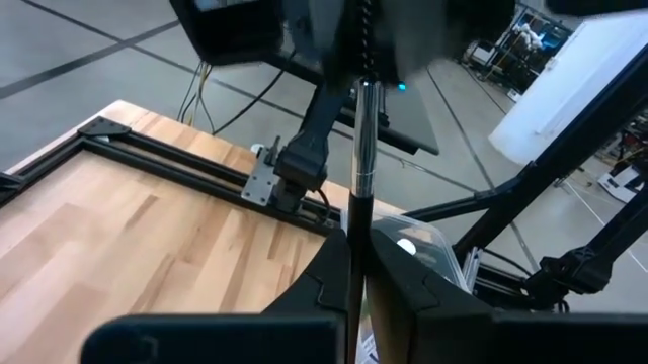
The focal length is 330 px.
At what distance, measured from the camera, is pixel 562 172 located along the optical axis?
19.82 inches

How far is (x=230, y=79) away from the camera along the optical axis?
9.146 feet

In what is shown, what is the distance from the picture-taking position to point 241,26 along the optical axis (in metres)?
0.15

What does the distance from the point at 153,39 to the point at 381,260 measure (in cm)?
336.9

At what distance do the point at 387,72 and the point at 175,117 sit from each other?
2.32 meters

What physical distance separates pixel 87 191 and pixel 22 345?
0.763ft

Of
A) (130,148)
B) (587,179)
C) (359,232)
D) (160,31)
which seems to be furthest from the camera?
(587,179)

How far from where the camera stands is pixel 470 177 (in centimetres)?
327.0

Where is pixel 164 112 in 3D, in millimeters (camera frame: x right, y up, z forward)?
(-1060, 474, 2127)

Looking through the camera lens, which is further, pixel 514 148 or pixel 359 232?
pixel 514 148

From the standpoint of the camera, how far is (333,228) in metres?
0.64

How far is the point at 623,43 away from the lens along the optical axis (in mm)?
3136

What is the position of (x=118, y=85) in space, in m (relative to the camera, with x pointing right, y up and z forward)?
(-1.379, 0.660, 2.143)

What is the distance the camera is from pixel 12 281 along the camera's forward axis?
0.38 meters

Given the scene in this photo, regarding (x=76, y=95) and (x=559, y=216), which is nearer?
(x=76, y=95)

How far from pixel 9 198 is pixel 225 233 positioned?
28.9cm

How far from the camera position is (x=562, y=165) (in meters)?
0.50
